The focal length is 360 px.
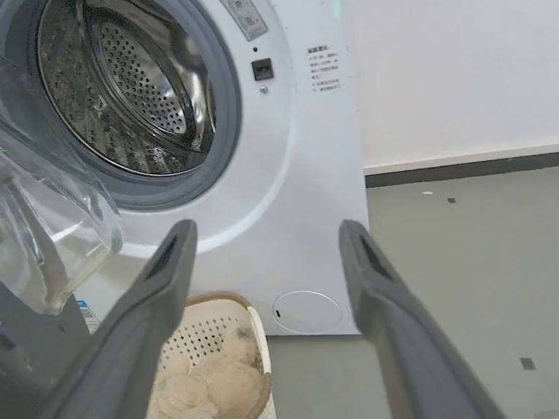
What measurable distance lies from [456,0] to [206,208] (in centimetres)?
69.2

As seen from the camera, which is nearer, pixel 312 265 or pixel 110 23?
pixel 312 265

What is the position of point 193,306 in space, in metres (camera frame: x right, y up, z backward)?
(-0.141, -0.159, -0.580)

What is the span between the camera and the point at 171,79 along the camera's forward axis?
798 millimetres

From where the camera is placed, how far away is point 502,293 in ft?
2.175

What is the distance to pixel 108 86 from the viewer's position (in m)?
0.823

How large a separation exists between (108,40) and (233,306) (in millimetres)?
647

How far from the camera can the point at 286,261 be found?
1.757ft

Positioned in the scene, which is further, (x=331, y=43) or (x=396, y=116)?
(x=396, y=116)

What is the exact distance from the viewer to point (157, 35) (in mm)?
751

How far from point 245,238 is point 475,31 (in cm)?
69.2

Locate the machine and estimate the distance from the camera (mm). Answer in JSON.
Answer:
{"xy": [300, 169], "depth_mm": 448}

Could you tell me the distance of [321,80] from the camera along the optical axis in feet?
1.257

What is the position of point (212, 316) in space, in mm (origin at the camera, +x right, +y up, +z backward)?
(-112, -180, -596)

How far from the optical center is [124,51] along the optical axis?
2.569 ft

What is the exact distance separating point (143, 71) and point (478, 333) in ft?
2.784

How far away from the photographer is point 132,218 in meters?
0.547

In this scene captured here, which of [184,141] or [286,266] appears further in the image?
[184,141]
